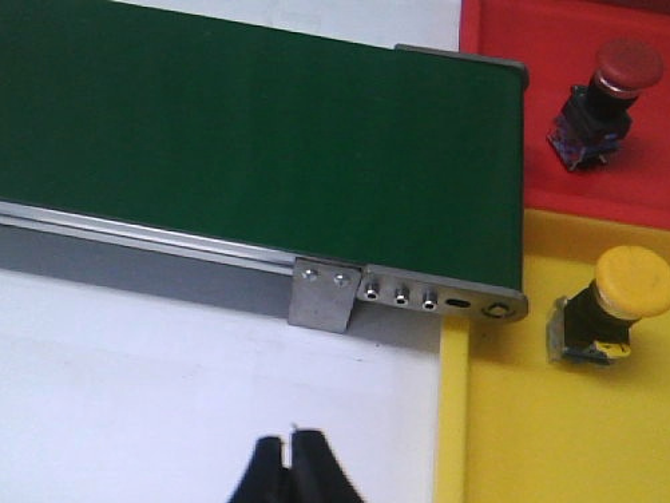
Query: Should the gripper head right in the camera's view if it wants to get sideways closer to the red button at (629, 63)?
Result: Yes.
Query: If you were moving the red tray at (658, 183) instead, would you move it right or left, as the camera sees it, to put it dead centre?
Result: Left.
